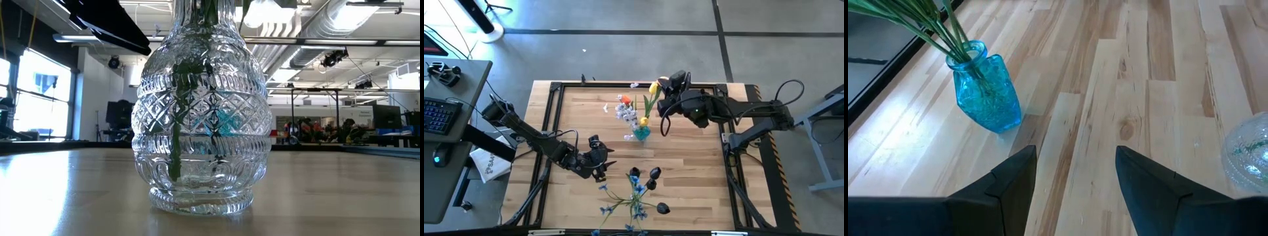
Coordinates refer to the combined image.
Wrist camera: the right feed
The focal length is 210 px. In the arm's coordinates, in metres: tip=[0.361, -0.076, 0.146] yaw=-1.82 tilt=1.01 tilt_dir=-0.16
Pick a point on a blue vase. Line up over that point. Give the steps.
Blue vase: at (984, 90)
Going straight down, the gripper lands at: (1091, 223)
Error right in the picture ≈ -0.109 m
Error up in the picture ≈ 0.128 m
Picture right, in the arm's axes = (cos(yaw), sin(yaw)) = (cos(-1.82), sin(-1.82)) = (-0.247, -0.969)
Picture up, in the arm's axes = (-sin(yaw), cos(yaw)) = (0.969, -0.247)
Move = error right * picture right + error up * picture up = -0.109 * (-0.247, -0.969) + 0.128 * (0.969, -0.247) = (0.151, 0.074) m
Target = tip + move = (0.361, -0.076) + (0.151, 0.074) = (0.512, -0.002) m
Distance to move = sqrt(0.151^2 + 0.074^2) = 0.168 m
Lined up before moving (within 0.02 m)? 0.168 >= 0.02, so no
